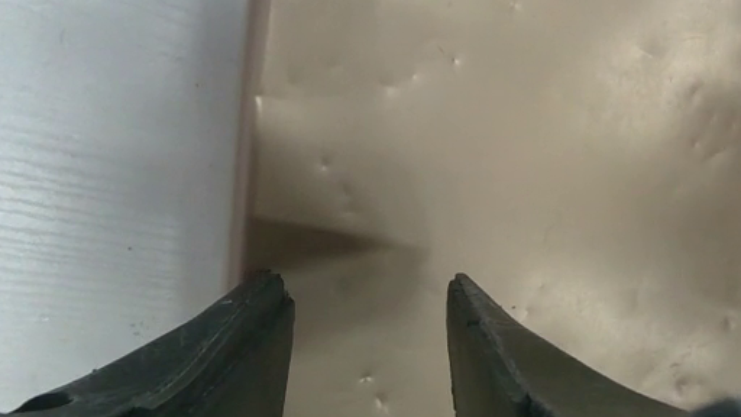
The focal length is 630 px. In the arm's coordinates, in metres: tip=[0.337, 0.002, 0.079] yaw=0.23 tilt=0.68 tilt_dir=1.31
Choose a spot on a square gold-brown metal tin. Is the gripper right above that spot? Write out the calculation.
Square gold-brown metal tin: at (560, 57)
Where the gripper would land: (358, 279)
Gap right in the picture: about 0.052 m
Gap up in the picture: about 0.051 m
Picture right, in the arm's axes = (cos(yaw), sin(yaw)) = (cos(0.23), sin(0.23)) = (0.974, 0.228)
Picture up, in the arm's axes = (-sin(yaw), cos(yaw)) = (-0.228, 0.974)
Move = gap right * picture right + gap up * picture up = 0.052 * (0.974, 0.228) + 0.051 * (-0.228, 0.974) = (0.039, 0.062) m
New position = tip + move = (0.337, 0.002) + (0.039, 0.062) = (0.376, 0.064) m
Distance to move = sqrt(0.039^2 + 0.062^2) = 0.073 m
Lined up (within 0.02 m)? 0.073 >= 0.02, so no
